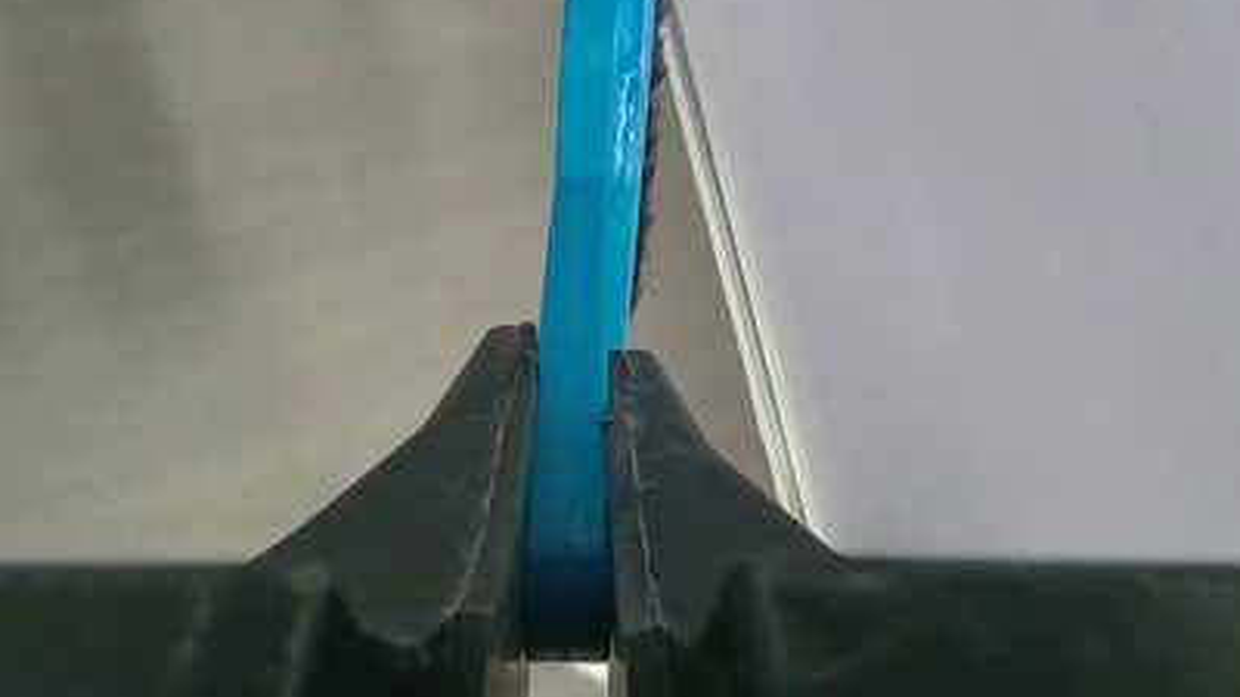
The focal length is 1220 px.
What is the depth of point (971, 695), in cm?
3.2
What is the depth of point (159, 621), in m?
0.034
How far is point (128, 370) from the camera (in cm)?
38.8
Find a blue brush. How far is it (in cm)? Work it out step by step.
Position in the image: (612, 23)
Opposite edges: (551, 224), (647, 231)
Apparent size = sqrt((647 - 551)^2 + (231 - 224)^2) = 96 px
Actual size ≈ 1.1 cm
Distance = focal length * actual size / apparent size = 1220 * 1.1 / 96 = 14.0 cm
